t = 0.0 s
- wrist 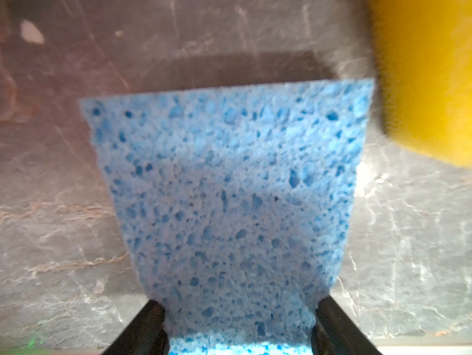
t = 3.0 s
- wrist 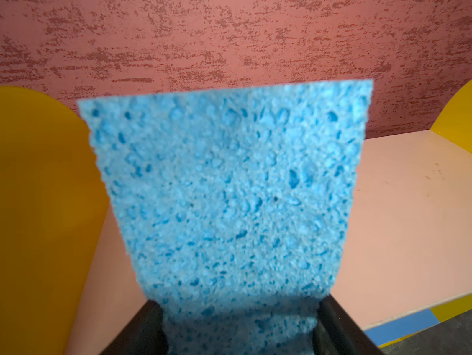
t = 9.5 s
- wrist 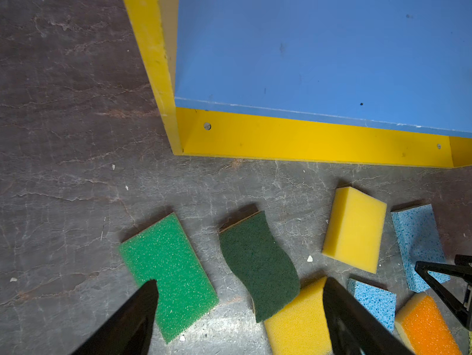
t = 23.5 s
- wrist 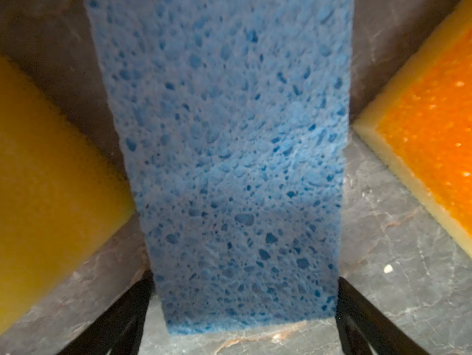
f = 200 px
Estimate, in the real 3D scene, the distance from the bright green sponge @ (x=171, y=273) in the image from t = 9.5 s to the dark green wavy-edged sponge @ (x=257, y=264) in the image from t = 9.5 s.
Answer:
10.2 cm
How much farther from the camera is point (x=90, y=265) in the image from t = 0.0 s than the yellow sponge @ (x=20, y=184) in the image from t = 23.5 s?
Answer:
4.4 cm
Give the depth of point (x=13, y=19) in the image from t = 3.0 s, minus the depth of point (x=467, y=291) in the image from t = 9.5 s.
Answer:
3.9 cm
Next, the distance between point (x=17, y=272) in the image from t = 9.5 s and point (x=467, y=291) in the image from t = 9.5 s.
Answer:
51.4 cm
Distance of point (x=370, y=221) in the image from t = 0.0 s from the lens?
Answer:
8.7 cm
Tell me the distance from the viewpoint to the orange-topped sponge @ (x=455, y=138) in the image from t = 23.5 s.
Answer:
6.1 cm
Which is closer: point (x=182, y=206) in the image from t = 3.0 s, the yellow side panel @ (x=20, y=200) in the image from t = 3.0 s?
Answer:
Point (x=182, y=206) in the image from t = 3.0 s
